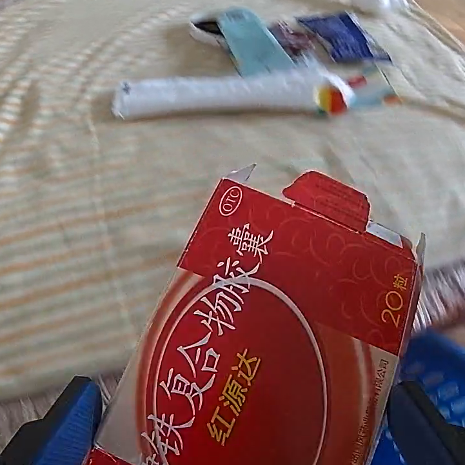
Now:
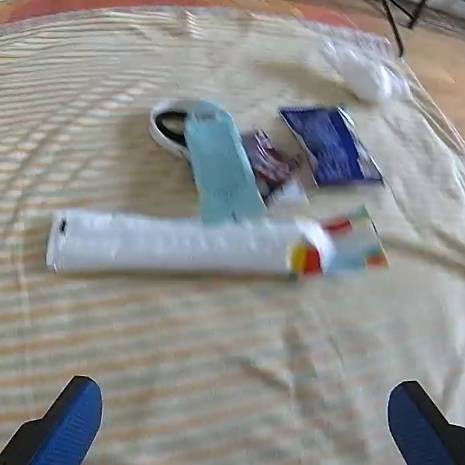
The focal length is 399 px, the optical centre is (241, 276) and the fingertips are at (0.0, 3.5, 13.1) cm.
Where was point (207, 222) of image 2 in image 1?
[247, 75]
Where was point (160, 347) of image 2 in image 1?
[215, 158]
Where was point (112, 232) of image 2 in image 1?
[169, 87]
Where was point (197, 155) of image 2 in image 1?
[232, 39]
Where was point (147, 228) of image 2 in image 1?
[198, 83]
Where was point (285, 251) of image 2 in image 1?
[313, 90]
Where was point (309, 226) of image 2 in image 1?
[331, 75]
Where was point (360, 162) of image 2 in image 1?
[369, 46]
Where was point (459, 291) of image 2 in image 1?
out of view
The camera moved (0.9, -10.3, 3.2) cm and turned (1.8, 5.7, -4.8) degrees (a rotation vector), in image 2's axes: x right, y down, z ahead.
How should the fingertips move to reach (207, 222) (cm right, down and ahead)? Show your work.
Match in image 1: (247, 75)
Lens distortion: too large to triangulate
Depth ≈ 23.1 cm
Right of the camera = (x - centre x) * depth / focal length = (207 - 241) * 23.1 / 399 = -2.0 cm
Down from the camera = (y - centre y) * depth / focal length = (222 - 276) * 23.1 / 399 = -3.1 cm
Offset = (right, down, depth) - fingertips = (-2.0, -3.1, 23.1) - (0.0, 3.5, 13.1) = (-2.0, -6.6, 10.0) cm
Between the fingers? no
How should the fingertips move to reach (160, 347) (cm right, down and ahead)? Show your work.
Match in image 1: (215, 158)
Lens distortion: small
With the camera's turn undone = (215, 158) rotated by (-1.8, -5.7, 4.8) degrees = (185, 167)
Parallax in y = 167 - 347 = -180 px
Pixels from centre = 167 - 276 = -109 px
Depth = (focal length * move down - pixels from centre * move ahead) / parallax = (399 * (-10.3) - (-109) * 3.2) / (-180) = (-4109.7 - (-348.8)) / (-180) = -3760.9 / (-180) = 20.9 cm
Right of the camera ≈ -4.3 cm
Down from the camera ≈ 3.9 cm
Offset = (right, down, depth) - fingertips = (-4.3, 3.9, 20.9) - (0.0, 3.5, 13.1) = (-4.3, 0.4, 7.8) cm
Between the fingers? no
